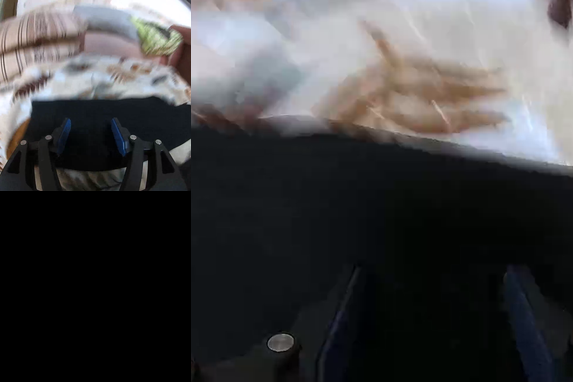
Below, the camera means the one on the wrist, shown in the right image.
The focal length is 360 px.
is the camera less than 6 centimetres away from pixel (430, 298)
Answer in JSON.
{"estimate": false}
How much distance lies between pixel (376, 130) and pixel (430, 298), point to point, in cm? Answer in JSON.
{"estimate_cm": 7.8}
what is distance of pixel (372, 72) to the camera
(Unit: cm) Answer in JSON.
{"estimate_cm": 16.6}
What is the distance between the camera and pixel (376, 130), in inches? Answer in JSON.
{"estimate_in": 6.4}
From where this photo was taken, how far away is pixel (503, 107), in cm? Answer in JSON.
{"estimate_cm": 15.6}
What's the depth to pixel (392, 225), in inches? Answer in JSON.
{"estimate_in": 5.4}
